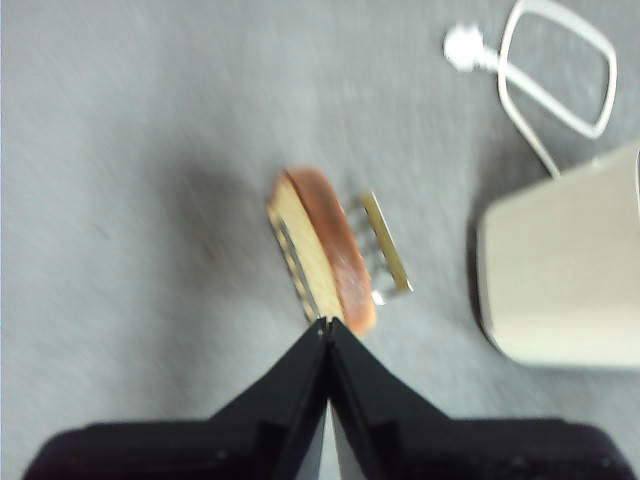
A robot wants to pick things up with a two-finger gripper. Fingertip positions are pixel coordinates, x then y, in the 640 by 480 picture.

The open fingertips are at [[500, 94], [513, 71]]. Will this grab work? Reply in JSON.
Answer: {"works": false, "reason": "slips"}

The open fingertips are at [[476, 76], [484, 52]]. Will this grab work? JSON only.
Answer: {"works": true}

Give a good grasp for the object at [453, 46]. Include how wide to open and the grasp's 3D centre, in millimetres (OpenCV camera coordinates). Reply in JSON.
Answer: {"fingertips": [[463, 31], [487, 76]], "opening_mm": 57, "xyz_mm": [159, -201, 491]}

